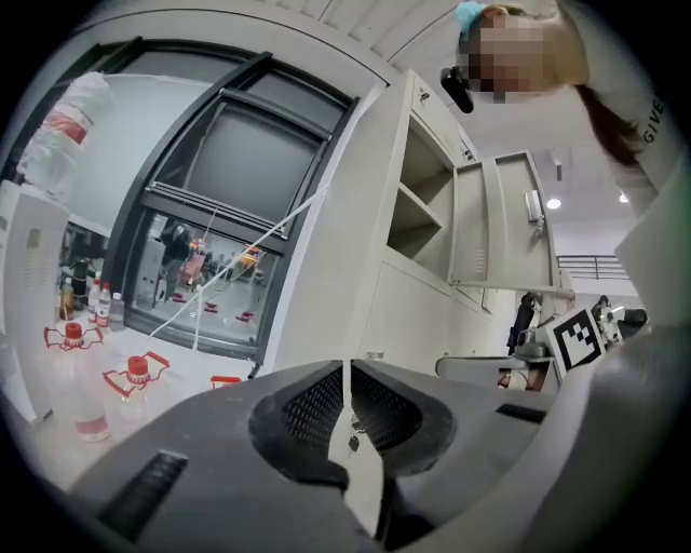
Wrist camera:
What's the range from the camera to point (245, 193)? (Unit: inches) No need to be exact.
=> 32
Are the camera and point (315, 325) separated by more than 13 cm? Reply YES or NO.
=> YES
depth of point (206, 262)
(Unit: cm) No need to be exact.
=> 69
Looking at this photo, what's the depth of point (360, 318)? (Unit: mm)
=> 240
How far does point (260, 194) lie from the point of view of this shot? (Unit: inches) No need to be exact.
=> 34
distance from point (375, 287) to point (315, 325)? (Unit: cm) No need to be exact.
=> 16
